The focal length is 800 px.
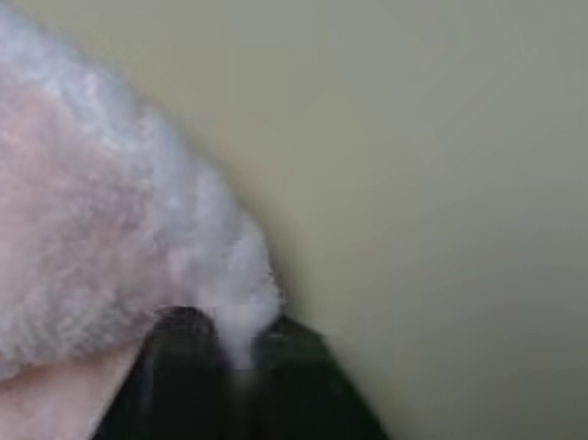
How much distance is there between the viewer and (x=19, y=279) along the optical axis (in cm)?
10.3

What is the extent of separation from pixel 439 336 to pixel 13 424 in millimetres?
66

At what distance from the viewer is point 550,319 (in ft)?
0.429

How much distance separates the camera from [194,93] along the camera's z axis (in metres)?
0.133

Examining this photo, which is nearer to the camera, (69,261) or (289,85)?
(69,261)

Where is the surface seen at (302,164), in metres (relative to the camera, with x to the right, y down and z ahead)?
(0.001, -0.009, 0.133)

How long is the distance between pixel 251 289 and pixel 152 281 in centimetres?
1.4

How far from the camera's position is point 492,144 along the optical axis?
0.138 meters

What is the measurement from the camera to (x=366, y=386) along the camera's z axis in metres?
0.124

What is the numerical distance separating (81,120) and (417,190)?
5.5 cm

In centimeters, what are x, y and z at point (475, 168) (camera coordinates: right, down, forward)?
(2.9, -0.8, 13.7)

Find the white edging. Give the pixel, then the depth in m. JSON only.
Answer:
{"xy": [207, 243], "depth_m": 0.109}

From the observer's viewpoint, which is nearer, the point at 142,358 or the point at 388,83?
the point at 142,358

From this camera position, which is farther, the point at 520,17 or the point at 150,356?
the point at 520,17

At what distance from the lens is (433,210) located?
13.4 cm

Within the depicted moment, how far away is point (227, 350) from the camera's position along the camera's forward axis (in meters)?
0.109

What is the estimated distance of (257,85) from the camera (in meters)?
0.135
